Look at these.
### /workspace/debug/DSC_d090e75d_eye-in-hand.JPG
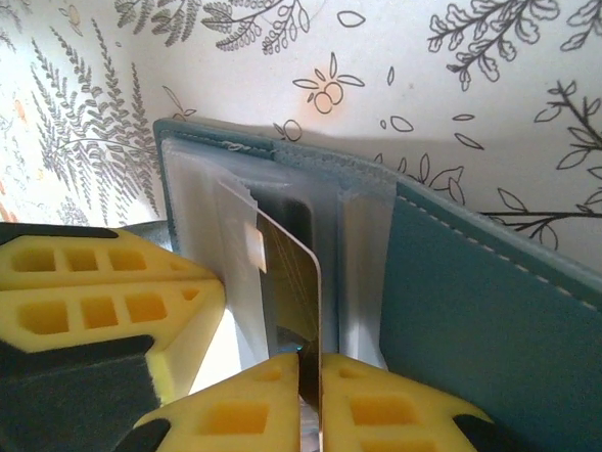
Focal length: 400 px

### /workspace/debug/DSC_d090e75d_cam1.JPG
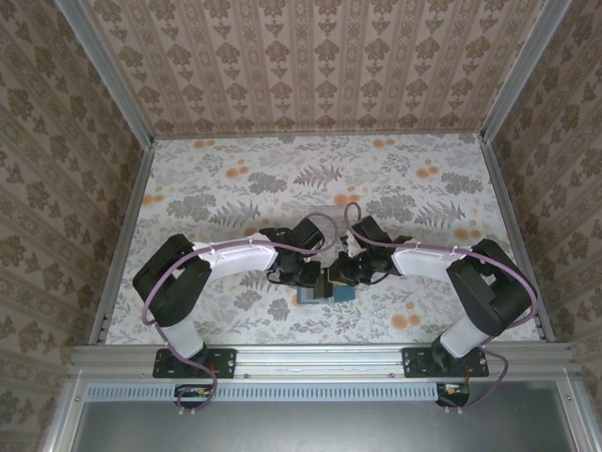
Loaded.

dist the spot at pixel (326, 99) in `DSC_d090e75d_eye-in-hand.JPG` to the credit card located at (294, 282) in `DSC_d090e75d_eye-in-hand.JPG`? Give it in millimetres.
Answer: It comes to 43 millimetres.
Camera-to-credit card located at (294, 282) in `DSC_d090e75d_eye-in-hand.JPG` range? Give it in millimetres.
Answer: About 92 millimetres.
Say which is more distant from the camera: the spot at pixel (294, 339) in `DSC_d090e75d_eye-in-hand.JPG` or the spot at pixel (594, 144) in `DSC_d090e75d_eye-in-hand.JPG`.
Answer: The spot at pixel (294, 339) in `DSC_d090e75d_eye-in-hand.JPG` is farther.
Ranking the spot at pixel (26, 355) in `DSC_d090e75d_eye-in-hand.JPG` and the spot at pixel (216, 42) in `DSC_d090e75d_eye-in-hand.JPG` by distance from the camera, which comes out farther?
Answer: The spot at pixel (216, 42) in `DSC_d090e75d_eye-in-hand.JPG` is the farther one.
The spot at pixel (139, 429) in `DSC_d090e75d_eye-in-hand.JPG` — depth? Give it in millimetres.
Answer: 62 millimetres.
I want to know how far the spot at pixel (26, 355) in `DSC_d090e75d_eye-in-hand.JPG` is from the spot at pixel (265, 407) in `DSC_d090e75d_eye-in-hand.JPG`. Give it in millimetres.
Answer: The distance is about 52 millimetres.
